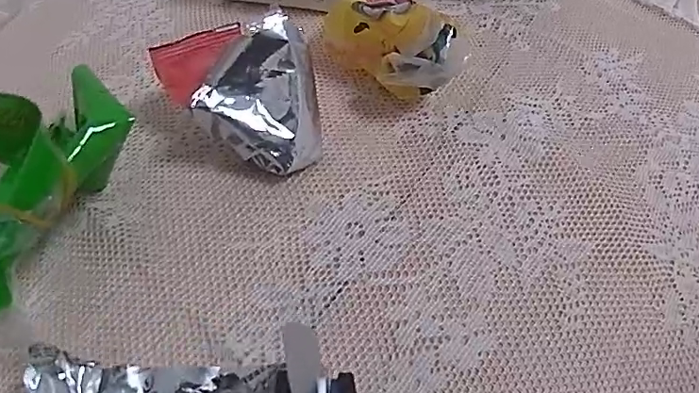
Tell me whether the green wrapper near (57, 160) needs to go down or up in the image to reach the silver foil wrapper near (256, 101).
Up.
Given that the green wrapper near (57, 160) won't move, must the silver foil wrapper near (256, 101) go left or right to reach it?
Left.
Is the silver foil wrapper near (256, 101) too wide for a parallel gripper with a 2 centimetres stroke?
Yep.
